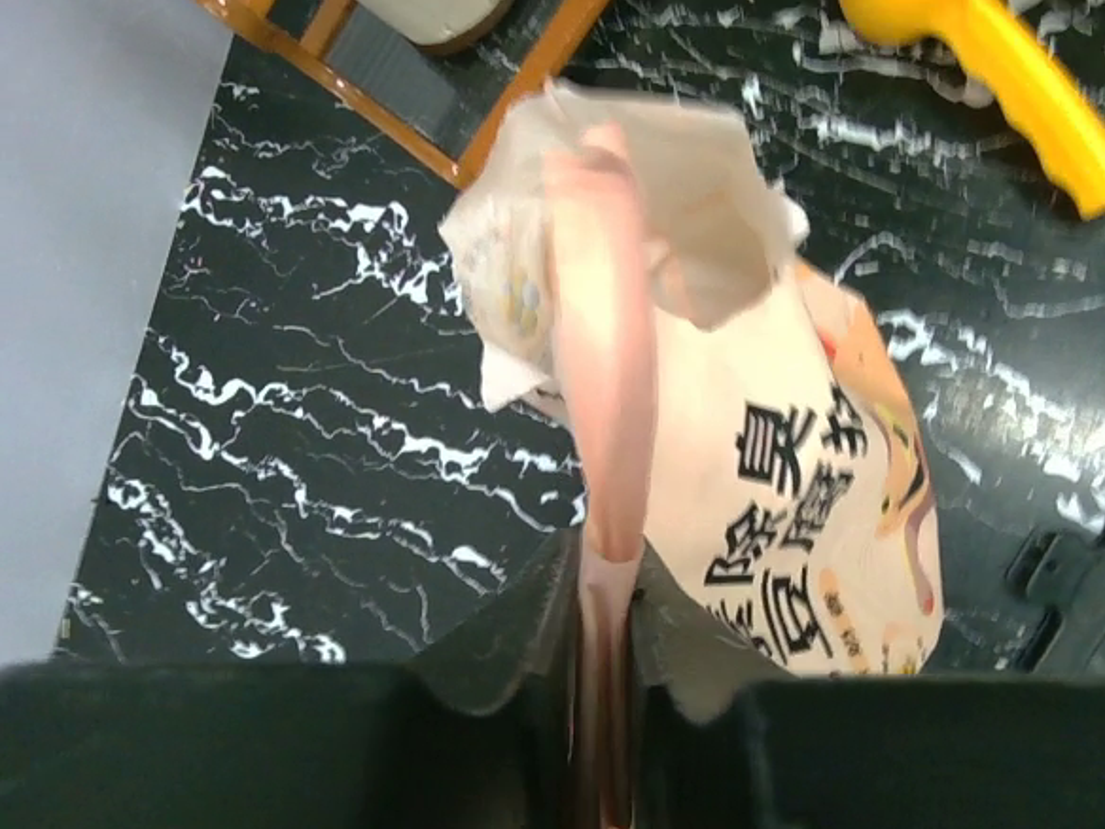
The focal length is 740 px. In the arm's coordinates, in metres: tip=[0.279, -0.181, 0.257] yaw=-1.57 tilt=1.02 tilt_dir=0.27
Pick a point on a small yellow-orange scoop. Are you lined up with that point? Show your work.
Small yellow-orange scoop: pixel (998, 50)
Where the gripper would land if lowered vertically: (793, 538)
Error right in the picture ~ 0.097 m
Error up in the picture ~ 0.213 m
Picture right, in the arm's axes = (cos(yaw), sin(yaw)) = (cos(-1.57), sin(-1.57)) = (0.001, -1.000)
Picture up, in the arm's axes = (-sin(yaw), cos(yaw)) = (1.000, 0.001)
Move = error right * picture right + error up * picture up = 0.097 * (0.001, -1.000) + 0.213 * (1.000, 0.001) = (0.213, -0.097) m
New position = tip + move = (0.279, -0.181) + (0.213, -0.097) = (0.492, -0.278) m
Distance to move = sqrt(0.213**2 + (-0.097)**2) = 0.234 m
Lined up (within 0.02 m)? 0.234 >= 0.02, so no
